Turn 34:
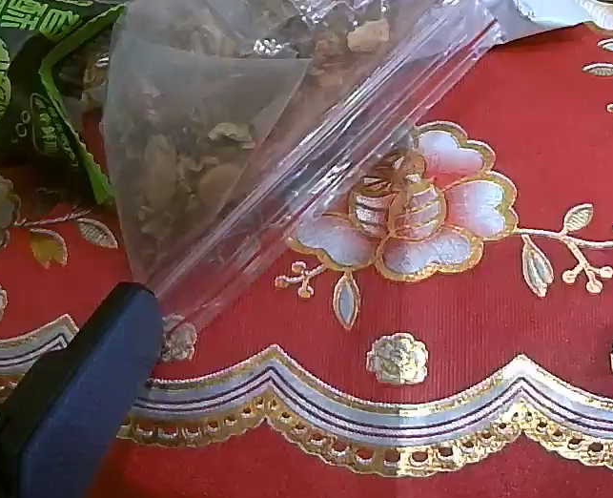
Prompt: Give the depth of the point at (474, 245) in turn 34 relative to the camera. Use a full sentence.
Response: The distance from the camera to the point at (474, 245) in turn 34 is 121 mm.

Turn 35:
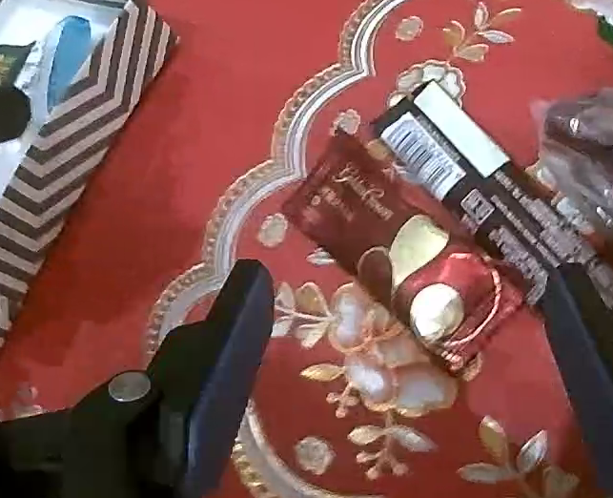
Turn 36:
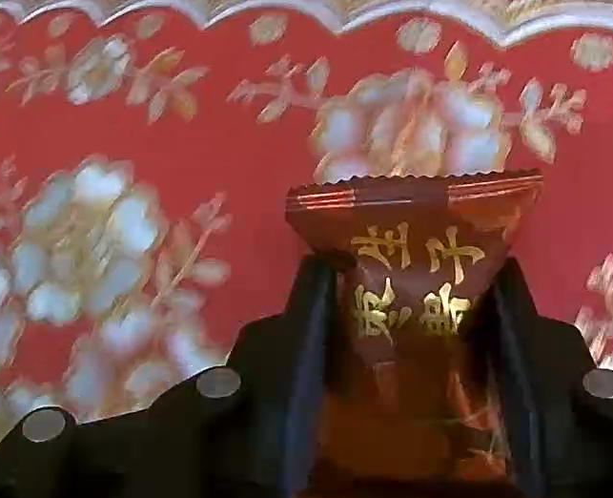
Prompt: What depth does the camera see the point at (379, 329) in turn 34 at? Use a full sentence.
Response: The point at (379, 329) in turn 34 appears at a camera distance of 117 mm.

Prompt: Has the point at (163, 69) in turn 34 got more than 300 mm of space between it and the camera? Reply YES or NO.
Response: NO.

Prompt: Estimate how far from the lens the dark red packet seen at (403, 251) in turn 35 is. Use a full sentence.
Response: The image puts the dark red packet seen at (403, 251) in turn 35 at a depth of 174 mm.

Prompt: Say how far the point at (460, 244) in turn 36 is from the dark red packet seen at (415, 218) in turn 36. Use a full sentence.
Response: The Euclidean distance from the point at (460, 244) in turn 36 to the dark red packet seen at (415, 218) in turn 36 measures 10 mm.

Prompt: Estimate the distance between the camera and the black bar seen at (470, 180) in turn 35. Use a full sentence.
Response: The black bar seen at (470, 180) in turn 35 appears at a camera distance of 169 mm.

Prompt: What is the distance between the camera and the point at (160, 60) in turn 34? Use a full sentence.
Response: The depth at the point at (160, 60) in turn 34 is 113 mm.

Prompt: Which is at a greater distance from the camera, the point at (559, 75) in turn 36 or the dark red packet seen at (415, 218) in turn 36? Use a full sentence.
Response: In terms of distance to the camera, between the point at (559, 75) in turn 36 and the dark red packet seen at (415, 218) in turn 36 the larger belongs to the point at (559, 75) in turn 36.

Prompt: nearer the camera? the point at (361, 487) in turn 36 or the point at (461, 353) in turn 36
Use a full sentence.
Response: From the camera's viewpoint, the closer of the point at (361, 487) in turn 36 and the point at (461, 353) in turn 36 is the point at (461, 353) in turn 36.

